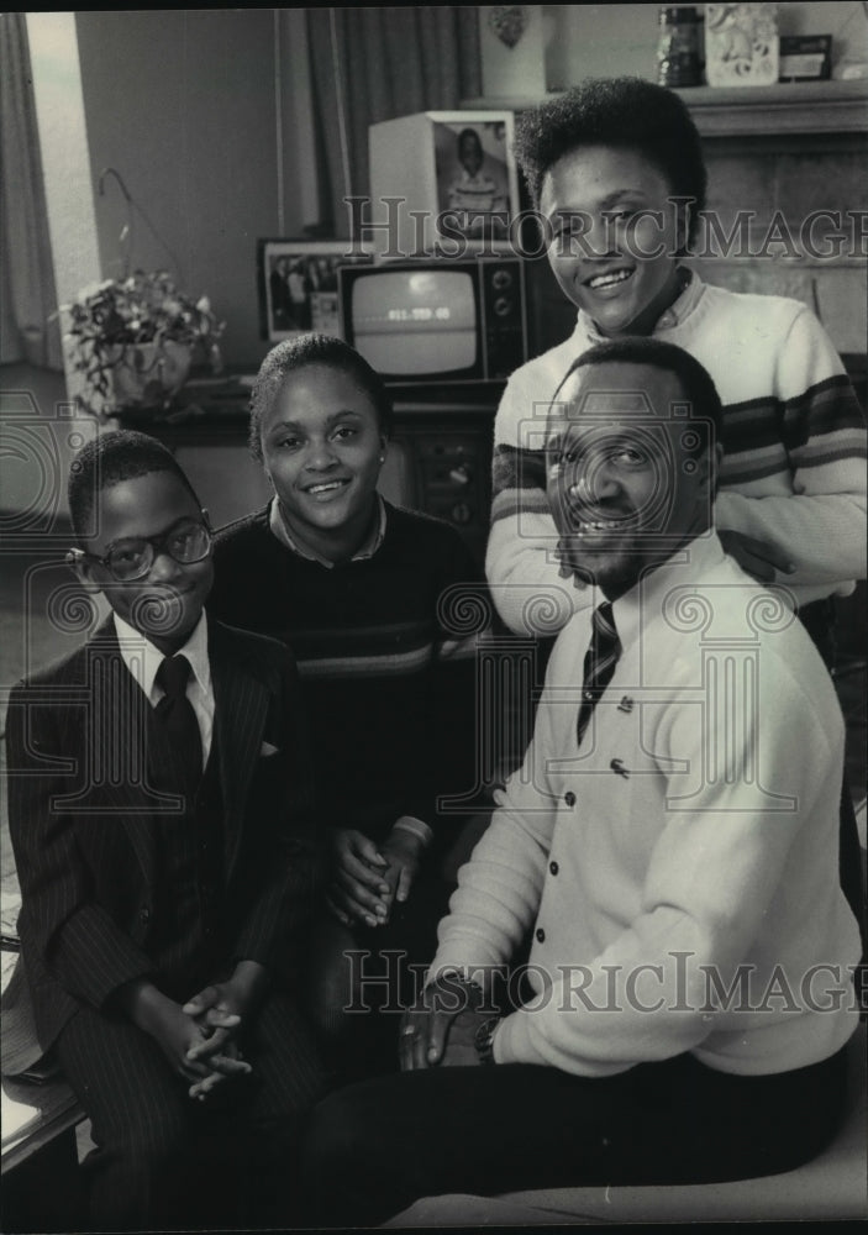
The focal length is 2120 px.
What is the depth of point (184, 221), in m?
4.653
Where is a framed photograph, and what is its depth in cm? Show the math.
Pixel: (475, 172)
Endpoints: (469, 111), (482, 236)
Apparent span = √((482 - 469)² + (236 - 111)²) = 126 px
Physical span ≈ 27.0 cm
Depth = focal length × physical span / apparent span = 2120 × 27.0 / 126 = 454.3 cm
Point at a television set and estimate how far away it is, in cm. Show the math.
Pixel: (437, 319)
Endpoints: (341, 311), (526, 324)
Apparent span = √((526 - 341)² + (324 - 311)²) = 185 px
Physical span ≈ 40.9 cm
Depth = focal length × physical span / apparent span = 2120 × 40.9 / 185 = 468.7 cm
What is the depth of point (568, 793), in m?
4.496
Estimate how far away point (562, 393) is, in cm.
447.2
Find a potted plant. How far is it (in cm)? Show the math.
Pixel: (137, 341)
Endpoints: (73, 367), (211, 311)
Apparent span = √((211 - 73)² + (367 - 311)²) = 149 px
Physical span ≈ 33.1 cm
Depth = focal length × physical span / apparent span = 2120 × 33.1 / 149 = 471.0 cm
